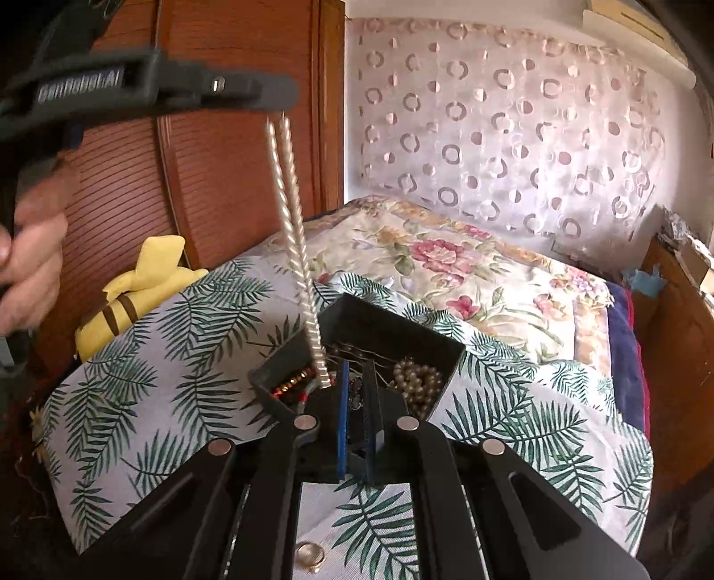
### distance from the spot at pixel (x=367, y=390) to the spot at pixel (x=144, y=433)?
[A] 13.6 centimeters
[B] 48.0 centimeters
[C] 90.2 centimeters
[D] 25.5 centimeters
[D]

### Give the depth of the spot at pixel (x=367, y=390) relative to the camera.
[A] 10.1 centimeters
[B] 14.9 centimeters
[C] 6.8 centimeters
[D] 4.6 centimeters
[A]

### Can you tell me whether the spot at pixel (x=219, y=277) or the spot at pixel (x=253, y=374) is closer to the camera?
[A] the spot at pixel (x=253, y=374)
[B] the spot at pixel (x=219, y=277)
[A]

